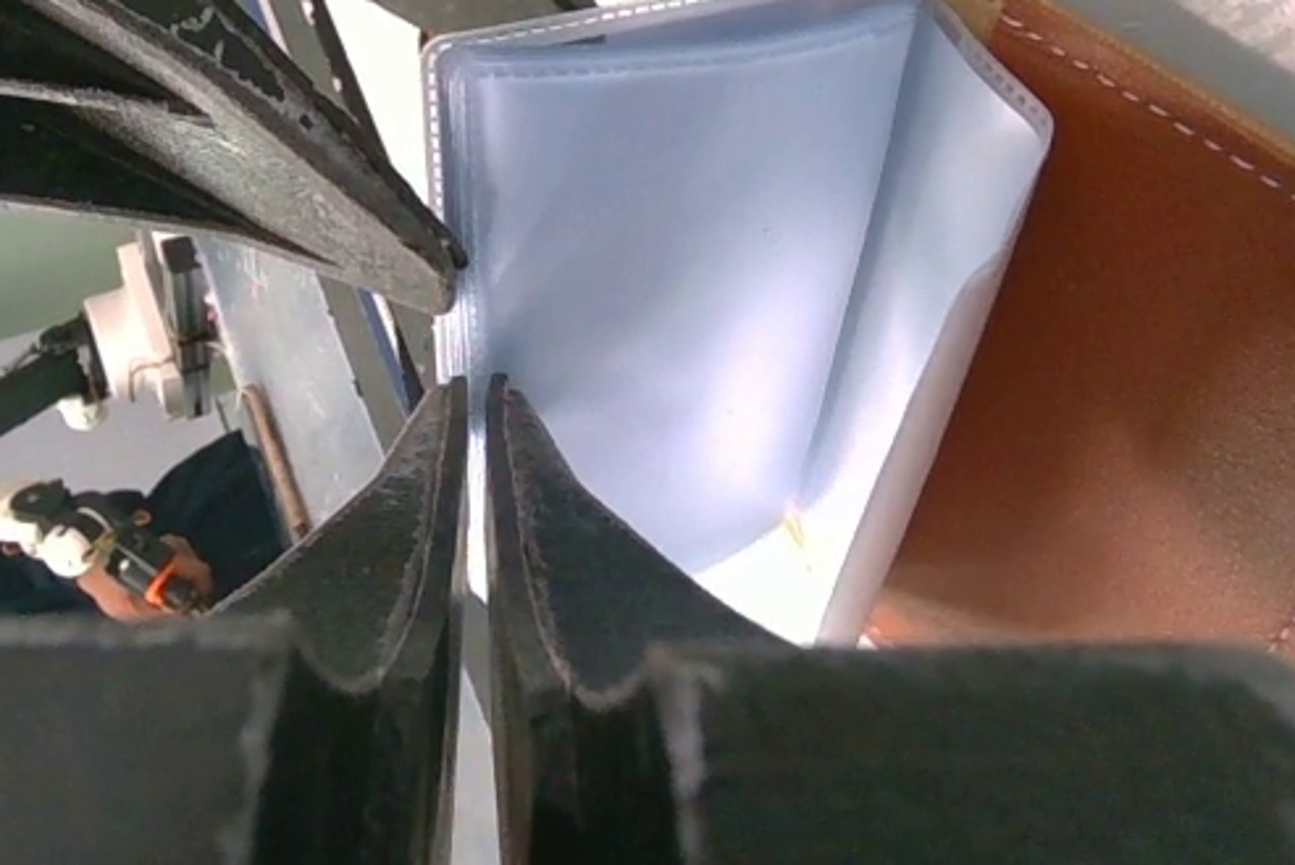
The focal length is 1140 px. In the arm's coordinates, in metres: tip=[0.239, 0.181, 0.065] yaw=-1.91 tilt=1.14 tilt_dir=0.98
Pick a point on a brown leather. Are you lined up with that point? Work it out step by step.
Brown leather: pixel (1270, 379)
Spot straight below the gripper: (586, 374)
Error right in the picture ≈ 0.061 m
Error up in the picture ≈ 0.035 m
Picture right, in the arm's axes = (cos(yaw), sin(yaw)) = (cos(-1.91), sin(-1.91)) = (-0.333, -0.943)
Picture up, in the arm's axes = (-sin(yaw), cos(yaw)) = (0.943, -0.333)
Move = error right * picture right + error up * picture up = 0.061 * (-0.333, -0.943) + 0.035 * (0.943, -0.333) = (0.013, -0.069) m
New position = tip + move = (0.239, 0.181) + (0.013, -0.069) = (0.252, 0.112) m
Length of the move = sqrt(0.013^2 + (-0.069)^2) = 0.070 m
Lined up (within 0.02 m)? 0.070 >= 0.02, so no
